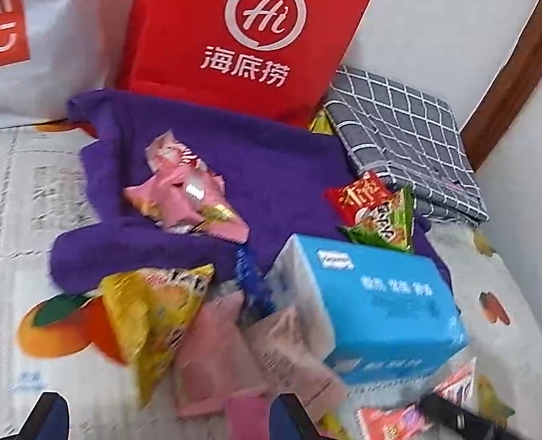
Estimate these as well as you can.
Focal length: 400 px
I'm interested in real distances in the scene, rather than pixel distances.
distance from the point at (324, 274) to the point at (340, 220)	17.9 cm
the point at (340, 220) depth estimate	42.3 cm
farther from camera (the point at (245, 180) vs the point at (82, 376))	The point at (245, 180)
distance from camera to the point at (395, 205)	37.1 cm
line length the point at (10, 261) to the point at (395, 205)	32.8 cm
